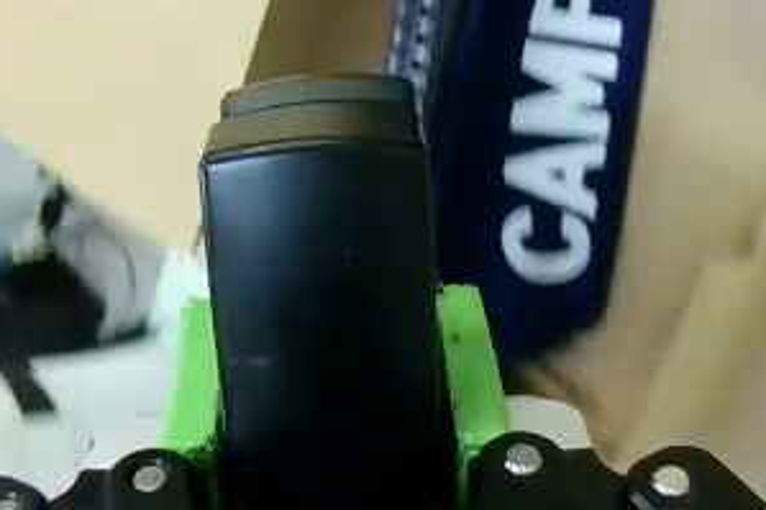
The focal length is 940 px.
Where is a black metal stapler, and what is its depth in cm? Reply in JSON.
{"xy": [324, 231], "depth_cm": 11.2}
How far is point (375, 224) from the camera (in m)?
0.11
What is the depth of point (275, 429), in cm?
11.2
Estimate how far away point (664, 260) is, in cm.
30.3
